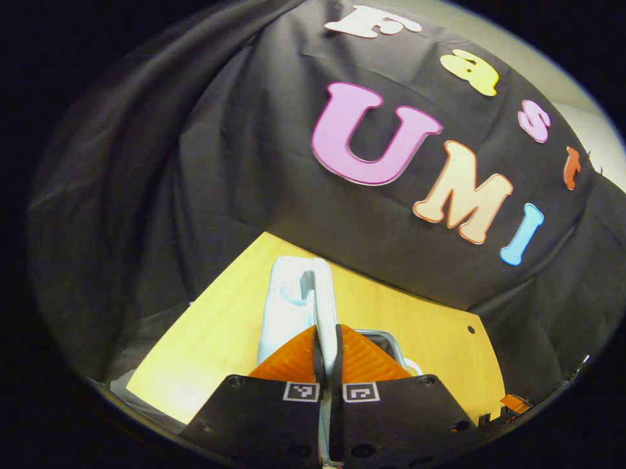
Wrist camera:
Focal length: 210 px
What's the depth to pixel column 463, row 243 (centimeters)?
58.3
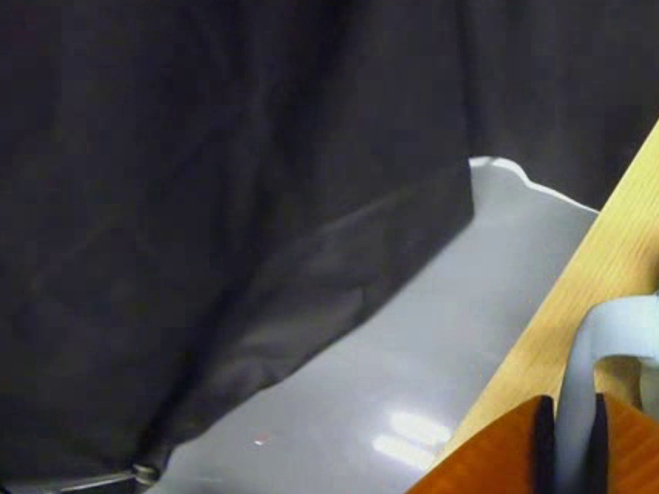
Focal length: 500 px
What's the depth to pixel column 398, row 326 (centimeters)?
92.6
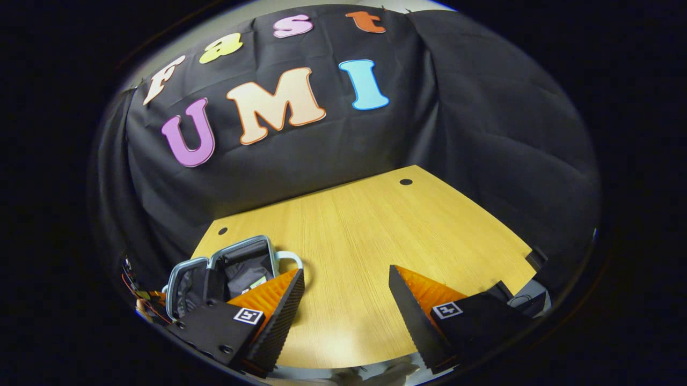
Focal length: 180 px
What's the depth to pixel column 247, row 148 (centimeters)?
59.9
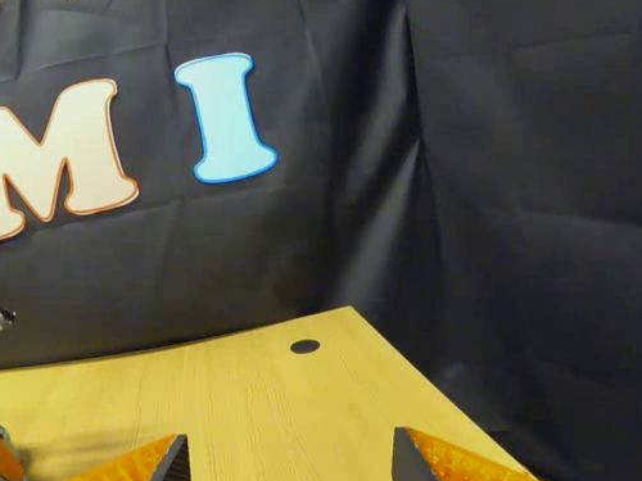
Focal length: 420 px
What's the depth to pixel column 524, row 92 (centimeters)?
69.2
